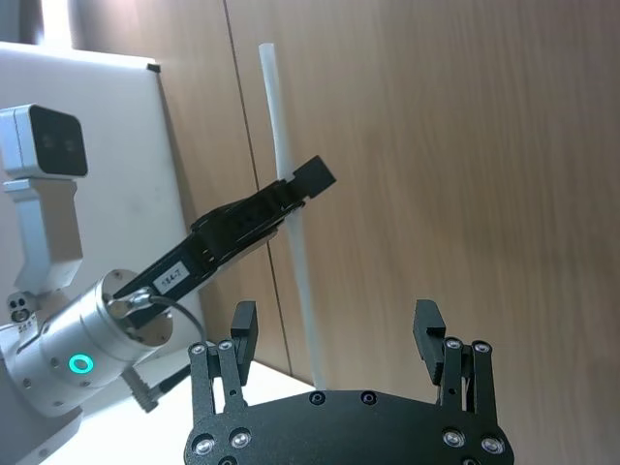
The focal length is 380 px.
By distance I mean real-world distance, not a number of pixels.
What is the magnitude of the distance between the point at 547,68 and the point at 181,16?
2.164ft

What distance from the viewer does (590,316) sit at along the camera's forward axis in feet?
0.996

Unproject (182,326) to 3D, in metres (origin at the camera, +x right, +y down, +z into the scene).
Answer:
(-0.295, 0.222, 0.898)

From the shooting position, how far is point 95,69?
0.745m

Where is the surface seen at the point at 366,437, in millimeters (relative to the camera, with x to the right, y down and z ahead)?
(16, 57, 105)

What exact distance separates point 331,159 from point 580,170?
10.55 inches

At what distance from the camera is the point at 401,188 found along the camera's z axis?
16.11 inches

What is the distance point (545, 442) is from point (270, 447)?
0.357 metres

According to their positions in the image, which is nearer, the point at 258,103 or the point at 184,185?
the point at 258,103

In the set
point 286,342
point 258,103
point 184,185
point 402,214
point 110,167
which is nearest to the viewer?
point 402,214

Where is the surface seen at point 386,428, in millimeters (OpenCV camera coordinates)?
(22, 55, 107)

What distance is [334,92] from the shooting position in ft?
1.490

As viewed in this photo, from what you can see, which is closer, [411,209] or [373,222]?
[411,209]

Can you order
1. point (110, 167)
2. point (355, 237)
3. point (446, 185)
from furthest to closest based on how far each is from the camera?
point (110, 167) → point (355, 237) → point (446, 185)

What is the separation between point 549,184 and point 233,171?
50.3 cm

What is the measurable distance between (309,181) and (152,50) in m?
0.780

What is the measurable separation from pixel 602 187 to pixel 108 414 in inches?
30.24

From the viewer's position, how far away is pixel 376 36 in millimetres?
394

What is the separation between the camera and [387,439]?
0.341ft

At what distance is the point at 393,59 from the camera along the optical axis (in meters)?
0.383

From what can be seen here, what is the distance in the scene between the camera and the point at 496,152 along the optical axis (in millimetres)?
328

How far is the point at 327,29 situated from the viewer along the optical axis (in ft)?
1.452

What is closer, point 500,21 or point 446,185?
point 500,21
